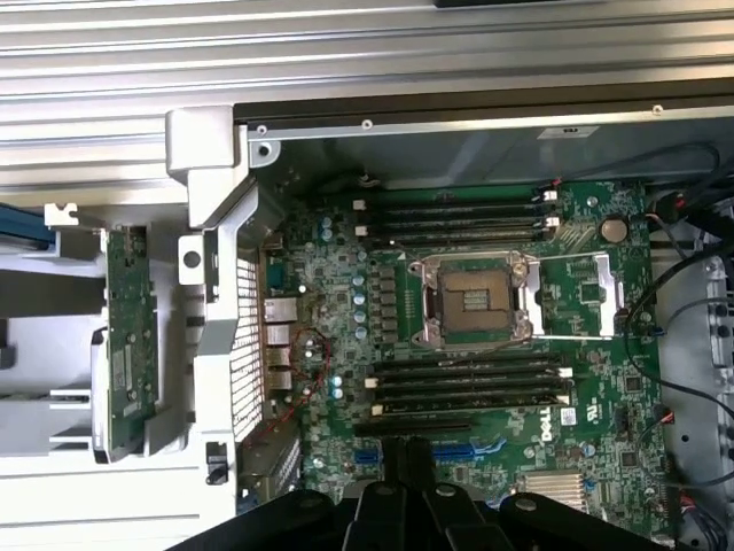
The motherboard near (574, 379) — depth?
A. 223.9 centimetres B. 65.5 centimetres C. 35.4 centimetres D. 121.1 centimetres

C

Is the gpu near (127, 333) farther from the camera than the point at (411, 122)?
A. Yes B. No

A

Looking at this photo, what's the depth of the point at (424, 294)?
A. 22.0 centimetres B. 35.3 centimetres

B

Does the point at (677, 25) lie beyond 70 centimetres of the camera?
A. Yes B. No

B

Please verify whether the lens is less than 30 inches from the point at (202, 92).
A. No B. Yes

B

